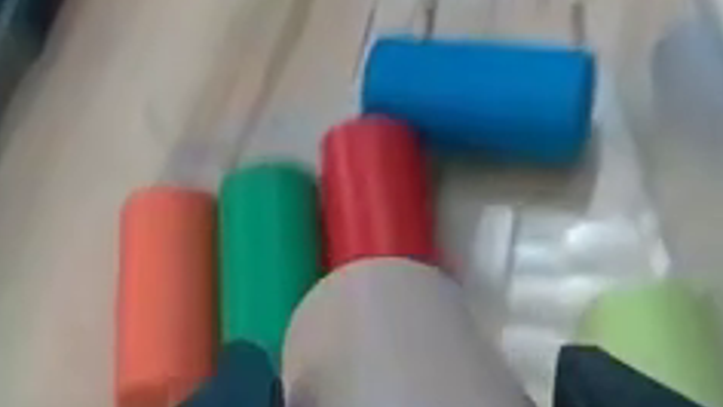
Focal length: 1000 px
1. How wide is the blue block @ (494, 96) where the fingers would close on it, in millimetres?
about 31 millimetres
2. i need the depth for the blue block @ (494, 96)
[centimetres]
about 27.0 centimetres
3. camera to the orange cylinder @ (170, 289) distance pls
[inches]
about 10.4 inches
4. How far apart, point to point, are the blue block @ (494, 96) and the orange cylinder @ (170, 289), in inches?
about 4.0 inches
